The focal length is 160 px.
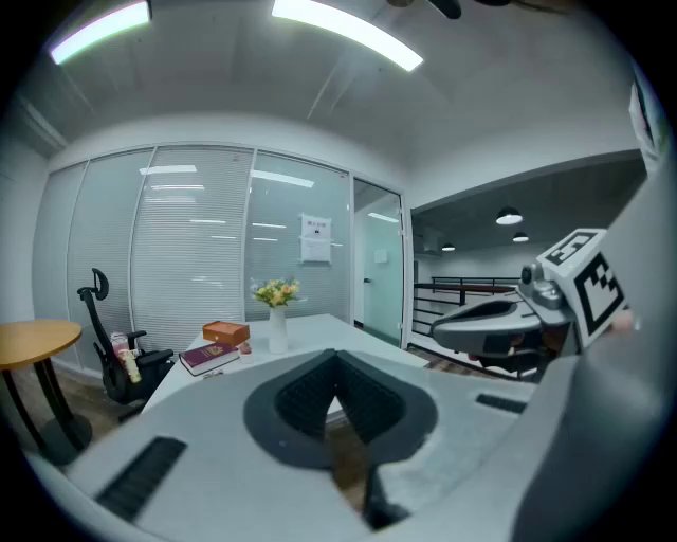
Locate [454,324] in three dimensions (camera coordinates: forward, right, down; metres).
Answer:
(0.131, 0.115, 0.052)

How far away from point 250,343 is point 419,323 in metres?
2.657

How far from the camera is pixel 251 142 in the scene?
125.7cm

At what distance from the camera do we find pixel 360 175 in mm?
1862

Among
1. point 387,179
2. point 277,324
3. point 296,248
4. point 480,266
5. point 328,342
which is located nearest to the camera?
point 277,324

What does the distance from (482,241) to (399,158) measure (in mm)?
3058

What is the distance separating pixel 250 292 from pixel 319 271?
69.2 cm

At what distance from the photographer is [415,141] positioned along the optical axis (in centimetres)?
214.6

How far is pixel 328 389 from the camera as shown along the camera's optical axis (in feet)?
0.296

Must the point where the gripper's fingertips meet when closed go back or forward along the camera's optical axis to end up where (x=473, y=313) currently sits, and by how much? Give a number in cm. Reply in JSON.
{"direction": "forward", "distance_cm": 3.7}

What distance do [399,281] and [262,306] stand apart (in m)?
1.892

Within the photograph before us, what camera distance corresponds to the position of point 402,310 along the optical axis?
2254 mm

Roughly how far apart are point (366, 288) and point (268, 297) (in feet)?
7.966

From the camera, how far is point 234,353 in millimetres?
578

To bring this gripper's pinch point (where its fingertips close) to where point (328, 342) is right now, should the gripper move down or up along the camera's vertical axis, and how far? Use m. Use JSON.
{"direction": "down", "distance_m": 0.336}

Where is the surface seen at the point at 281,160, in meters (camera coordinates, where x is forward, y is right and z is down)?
(1.415, -0.566, -1.149)

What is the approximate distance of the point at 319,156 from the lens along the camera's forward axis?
5.321 feet

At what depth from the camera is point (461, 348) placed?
0.120 metres

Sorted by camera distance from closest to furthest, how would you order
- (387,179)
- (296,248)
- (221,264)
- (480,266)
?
1. (221,264)
2. (296,248)
3. (387,179)
4. (480,266)

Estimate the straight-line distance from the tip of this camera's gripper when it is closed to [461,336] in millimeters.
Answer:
108

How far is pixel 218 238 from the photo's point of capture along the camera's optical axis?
1.168 m

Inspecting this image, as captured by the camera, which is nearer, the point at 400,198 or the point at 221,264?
the point at 221,264

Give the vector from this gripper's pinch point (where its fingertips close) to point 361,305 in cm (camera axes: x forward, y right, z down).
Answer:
(288.4, 46.5, 60.6)

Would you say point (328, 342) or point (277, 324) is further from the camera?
point (328, 342)

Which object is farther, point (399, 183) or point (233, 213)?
point (399, 183)

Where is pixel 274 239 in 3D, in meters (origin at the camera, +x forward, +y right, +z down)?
(1.399, -0.570, -0.288)

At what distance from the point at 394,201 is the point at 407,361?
95.82 inches
